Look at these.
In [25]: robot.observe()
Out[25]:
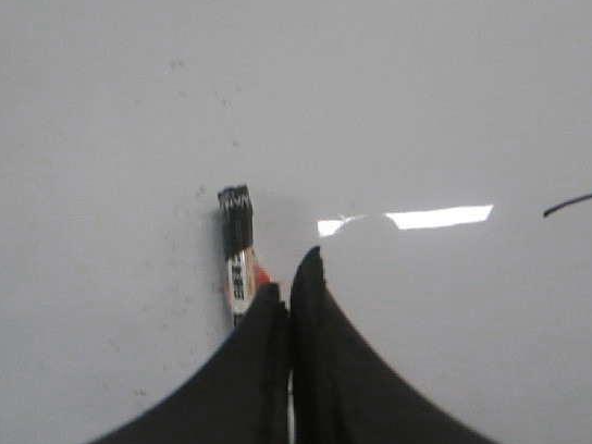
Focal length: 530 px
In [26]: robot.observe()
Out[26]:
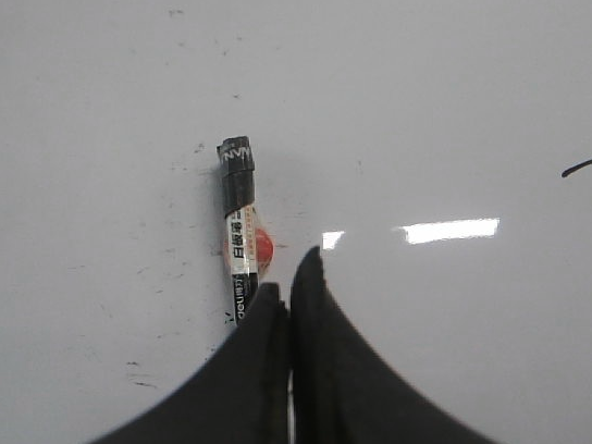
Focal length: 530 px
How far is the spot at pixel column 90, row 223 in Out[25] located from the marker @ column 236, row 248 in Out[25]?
About 10.6 centimeters.
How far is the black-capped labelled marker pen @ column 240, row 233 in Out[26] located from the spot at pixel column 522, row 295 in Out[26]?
About 17.4 centimeters.
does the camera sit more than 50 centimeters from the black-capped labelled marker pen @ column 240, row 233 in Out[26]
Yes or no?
No.
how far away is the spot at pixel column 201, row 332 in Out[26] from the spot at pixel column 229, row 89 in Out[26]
About 15.4 centimeters.
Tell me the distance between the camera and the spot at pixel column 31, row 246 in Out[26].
About 33.2 centimeters.
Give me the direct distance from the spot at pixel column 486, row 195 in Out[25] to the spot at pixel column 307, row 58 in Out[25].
About 15.4 centimeters.
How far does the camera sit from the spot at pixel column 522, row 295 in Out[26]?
About 32.7 centimeters.
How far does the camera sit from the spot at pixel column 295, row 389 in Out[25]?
About 11.0 centimeters.
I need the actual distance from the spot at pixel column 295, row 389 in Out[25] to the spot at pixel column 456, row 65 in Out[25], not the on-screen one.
About 31.4 centimeters.
